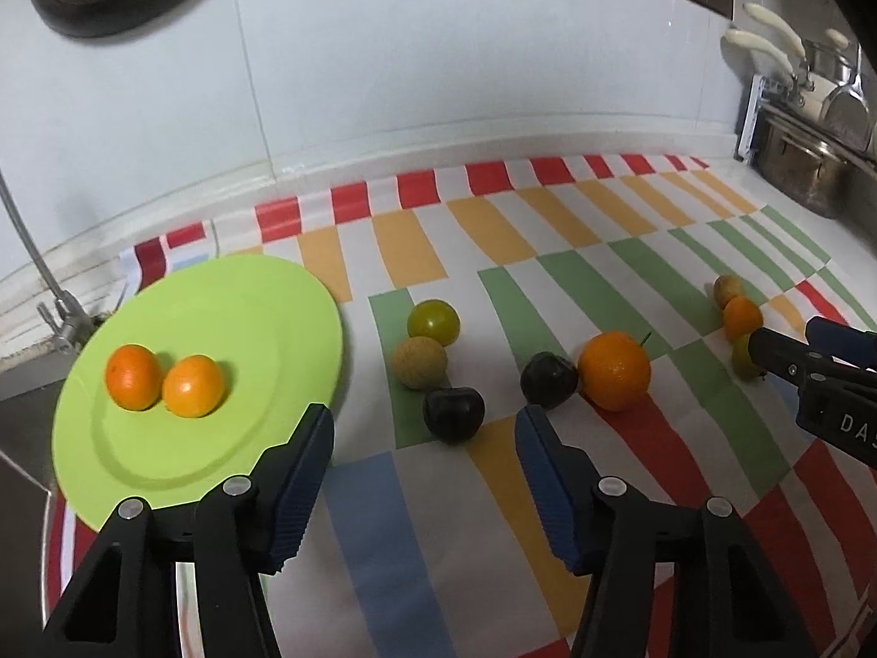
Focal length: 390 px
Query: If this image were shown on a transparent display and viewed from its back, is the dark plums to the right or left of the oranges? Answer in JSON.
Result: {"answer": "left"}
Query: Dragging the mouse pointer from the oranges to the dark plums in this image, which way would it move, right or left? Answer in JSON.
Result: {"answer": "right"}
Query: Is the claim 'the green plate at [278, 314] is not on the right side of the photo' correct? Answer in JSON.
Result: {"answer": "yes"}
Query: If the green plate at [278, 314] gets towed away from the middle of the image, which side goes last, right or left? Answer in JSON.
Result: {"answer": "right"}
